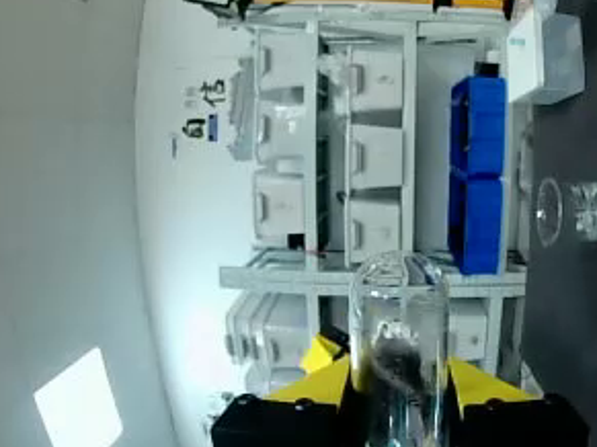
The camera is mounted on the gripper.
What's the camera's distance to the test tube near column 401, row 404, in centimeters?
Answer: Close to 10.3 centimeters.
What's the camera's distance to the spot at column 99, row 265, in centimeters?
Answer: Close to 236.1 centimeters.
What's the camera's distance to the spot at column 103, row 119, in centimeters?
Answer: Close to 231.2 centimeters.
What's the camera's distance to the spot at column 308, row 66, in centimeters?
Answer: Close to 176.4 centimeters.
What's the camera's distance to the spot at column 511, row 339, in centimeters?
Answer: Close to 201.8 centimeters.
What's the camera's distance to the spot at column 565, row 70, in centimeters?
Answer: Close to 41.1 centimeters.
